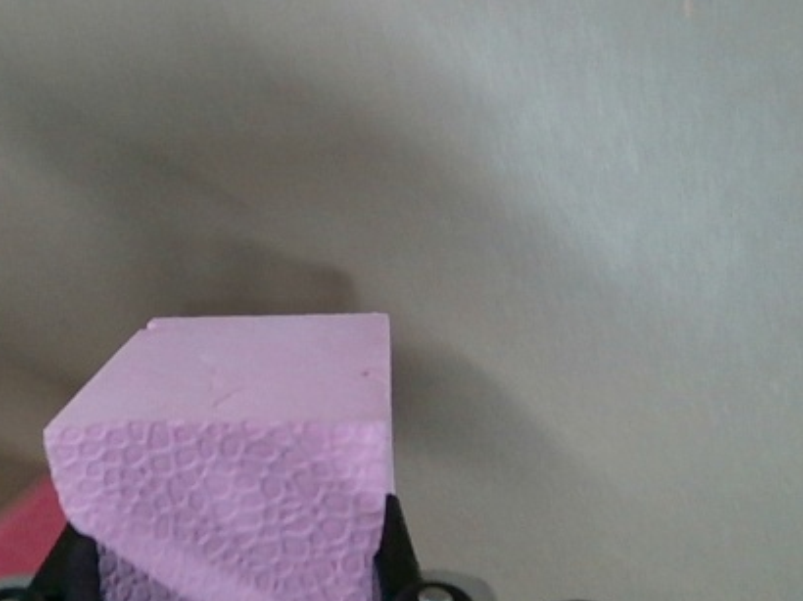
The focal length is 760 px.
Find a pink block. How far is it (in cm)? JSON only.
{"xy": [222, 455], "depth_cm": 12.5}
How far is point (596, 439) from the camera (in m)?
0.212
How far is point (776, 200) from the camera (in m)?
0.195
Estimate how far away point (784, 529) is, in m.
0.208
